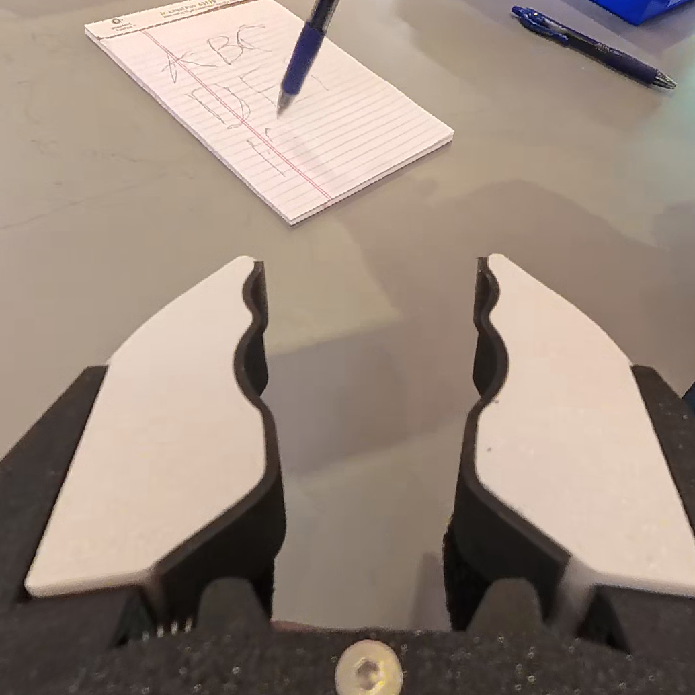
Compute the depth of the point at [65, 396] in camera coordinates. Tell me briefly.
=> 89 millimetres from the camera.
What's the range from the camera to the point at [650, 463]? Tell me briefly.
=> Looks like 73 millimetres.
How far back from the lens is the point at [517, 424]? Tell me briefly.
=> 80 millimetres.
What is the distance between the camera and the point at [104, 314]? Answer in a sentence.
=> The camera is 233 millimetres from the point at [104, 314].
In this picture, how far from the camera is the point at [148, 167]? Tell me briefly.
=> Somewhere near 280 millimetres.
